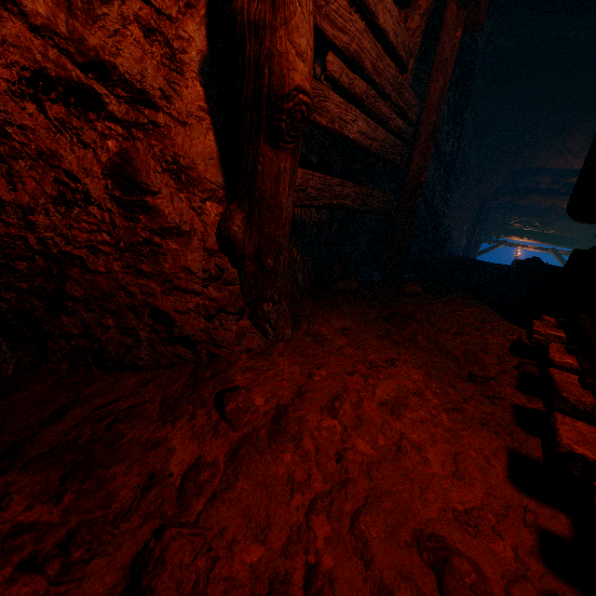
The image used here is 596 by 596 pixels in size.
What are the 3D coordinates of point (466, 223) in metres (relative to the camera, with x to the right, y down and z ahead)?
(6.10, -2.72, 10.82)

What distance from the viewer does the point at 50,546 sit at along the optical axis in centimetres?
72

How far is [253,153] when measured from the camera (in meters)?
1.29

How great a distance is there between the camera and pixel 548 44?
6.01 meters

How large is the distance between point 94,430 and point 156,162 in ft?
3.54

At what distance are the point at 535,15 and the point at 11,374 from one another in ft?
28.8

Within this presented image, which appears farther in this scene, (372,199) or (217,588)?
(372,199)

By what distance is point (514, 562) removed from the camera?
80 centimetres

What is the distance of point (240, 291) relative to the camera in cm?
151

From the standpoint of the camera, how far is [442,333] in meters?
2.31

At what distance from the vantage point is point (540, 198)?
9.53 metres

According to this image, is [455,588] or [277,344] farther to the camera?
[277,344]

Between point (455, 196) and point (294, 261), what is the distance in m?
8.61

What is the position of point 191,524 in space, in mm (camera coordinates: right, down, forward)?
(-262, 556, 731)

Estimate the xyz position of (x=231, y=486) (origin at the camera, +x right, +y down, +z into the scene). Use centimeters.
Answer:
(-20, 57, 91)

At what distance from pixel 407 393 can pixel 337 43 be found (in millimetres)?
2179

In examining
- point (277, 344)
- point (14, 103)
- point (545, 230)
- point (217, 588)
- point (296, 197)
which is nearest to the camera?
point (217, 588)

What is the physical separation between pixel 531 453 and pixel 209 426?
50.2 inches

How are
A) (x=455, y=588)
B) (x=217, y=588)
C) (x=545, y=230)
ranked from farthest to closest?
1. (x=545, y=230)
2. (x=455, y=588)
3. (x=217, y=588)

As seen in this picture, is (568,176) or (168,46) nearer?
(168,46)

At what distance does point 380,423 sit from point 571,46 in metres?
8.79

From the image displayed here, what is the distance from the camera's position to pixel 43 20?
104cm

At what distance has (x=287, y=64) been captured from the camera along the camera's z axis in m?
1.17
